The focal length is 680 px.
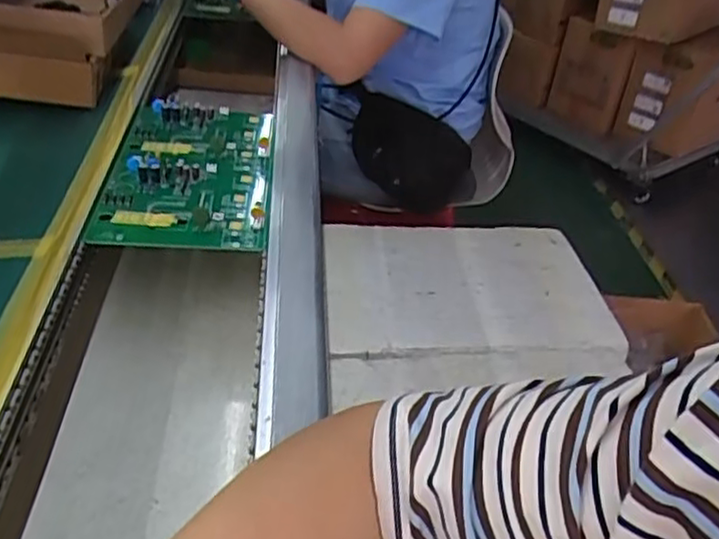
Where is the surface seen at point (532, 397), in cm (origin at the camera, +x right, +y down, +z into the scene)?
(8.3, 6.1, 32.6)

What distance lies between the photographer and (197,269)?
2.265 ft

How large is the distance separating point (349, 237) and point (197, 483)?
0.561 metres

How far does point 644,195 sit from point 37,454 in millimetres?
2306

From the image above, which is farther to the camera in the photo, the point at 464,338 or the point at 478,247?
the point at 478,247

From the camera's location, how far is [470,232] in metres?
1.095

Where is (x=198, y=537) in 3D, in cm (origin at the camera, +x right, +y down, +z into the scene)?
(-7.2, 11.9, 30.4)

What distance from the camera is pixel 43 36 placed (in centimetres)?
73.3

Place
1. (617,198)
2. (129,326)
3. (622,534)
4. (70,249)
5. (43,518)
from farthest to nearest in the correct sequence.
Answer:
1. (617,198)
2. (129,326)
3. (70,249)
4. (43,518)
5. (622,534)

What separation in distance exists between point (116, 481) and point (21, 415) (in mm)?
100

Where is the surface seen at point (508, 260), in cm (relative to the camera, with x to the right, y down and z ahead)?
(22.6, -1.3, 103.8)

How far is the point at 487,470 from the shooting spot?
307 mm

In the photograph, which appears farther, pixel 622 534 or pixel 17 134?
pixel 17 134

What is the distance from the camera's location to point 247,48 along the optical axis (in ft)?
3.788

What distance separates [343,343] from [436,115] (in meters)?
0.504

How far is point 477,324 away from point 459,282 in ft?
0.304

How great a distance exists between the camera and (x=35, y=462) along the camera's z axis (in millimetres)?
478

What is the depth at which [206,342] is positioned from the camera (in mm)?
646

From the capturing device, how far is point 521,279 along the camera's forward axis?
3.289 feet

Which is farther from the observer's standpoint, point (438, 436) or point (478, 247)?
point (478, 247)

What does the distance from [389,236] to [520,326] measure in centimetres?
24.4

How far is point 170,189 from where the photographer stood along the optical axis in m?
0.670

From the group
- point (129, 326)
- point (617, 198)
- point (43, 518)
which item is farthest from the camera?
point (617, 198)
